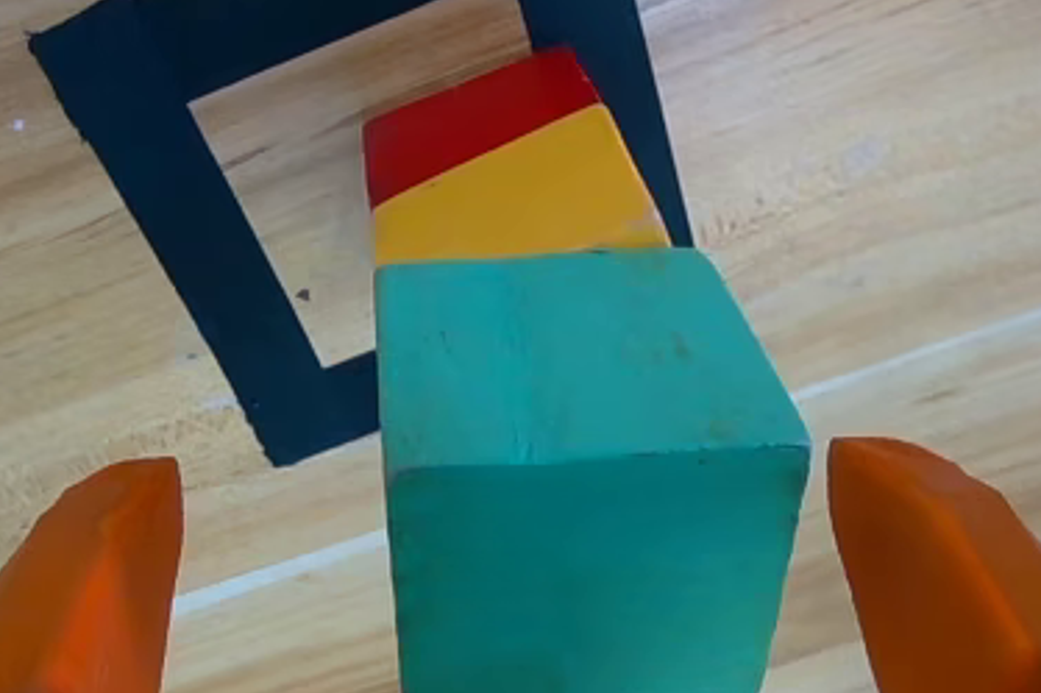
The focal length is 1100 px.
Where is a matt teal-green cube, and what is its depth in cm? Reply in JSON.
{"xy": [594, 435], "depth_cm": 12.1}
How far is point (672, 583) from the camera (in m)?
0.129
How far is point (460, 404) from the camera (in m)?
0.124
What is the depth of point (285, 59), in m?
0.196
